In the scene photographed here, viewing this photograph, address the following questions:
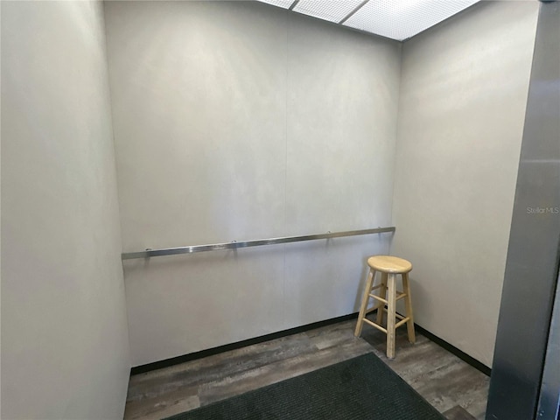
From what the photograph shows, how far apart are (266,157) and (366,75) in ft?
3.86

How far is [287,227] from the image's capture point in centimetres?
206

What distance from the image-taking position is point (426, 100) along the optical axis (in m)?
2.09

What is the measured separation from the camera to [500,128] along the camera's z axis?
165cm

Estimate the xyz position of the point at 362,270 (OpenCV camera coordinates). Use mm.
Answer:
(813, 598, 2441)

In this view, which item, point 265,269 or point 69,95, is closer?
point 69,95

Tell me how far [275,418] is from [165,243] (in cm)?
127

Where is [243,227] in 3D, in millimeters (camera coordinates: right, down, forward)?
(-279, 138, 1911)

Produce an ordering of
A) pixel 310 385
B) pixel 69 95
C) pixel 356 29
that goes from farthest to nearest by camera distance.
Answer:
pixel 356 29 > pixel 310 385 > pixel 69 95

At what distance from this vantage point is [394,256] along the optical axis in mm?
2420

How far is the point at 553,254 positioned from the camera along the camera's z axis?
3.33 ft

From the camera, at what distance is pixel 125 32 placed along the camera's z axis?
4.79 ft

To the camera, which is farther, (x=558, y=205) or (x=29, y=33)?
(x=558, y=205)

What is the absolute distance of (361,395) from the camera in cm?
159

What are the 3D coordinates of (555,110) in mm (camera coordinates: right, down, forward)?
(1093, -395, 987)

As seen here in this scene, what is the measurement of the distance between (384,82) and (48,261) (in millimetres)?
2576

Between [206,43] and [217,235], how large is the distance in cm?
131

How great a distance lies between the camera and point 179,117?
1640mm

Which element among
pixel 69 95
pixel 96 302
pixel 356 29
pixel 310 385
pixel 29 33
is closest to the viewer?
pixel 29 33

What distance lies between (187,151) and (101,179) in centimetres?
58

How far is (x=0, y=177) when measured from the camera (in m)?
0.50

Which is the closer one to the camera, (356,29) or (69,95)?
(69,95)

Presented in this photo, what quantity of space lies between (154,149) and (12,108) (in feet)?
3.57
